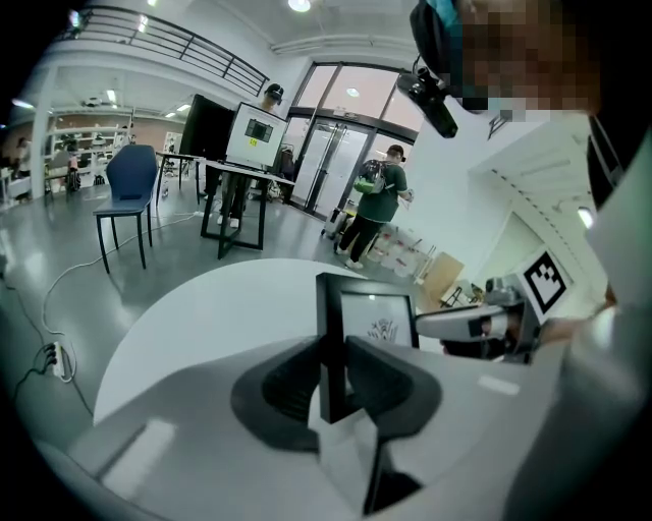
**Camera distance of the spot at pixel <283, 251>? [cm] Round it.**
That's 173 cm.

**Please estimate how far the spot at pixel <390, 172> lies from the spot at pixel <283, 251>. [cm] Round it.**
156 cm or so.

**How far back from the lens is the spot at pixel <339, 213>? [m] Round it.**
Maybe 2.59 m.

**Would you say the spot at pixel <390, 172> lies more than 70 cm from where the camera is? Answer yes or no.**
yes

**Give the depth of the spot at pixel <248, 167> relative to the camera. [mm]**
1072 mm from the camera.

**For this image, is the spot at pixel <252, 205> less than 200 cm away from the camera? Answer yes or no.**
no

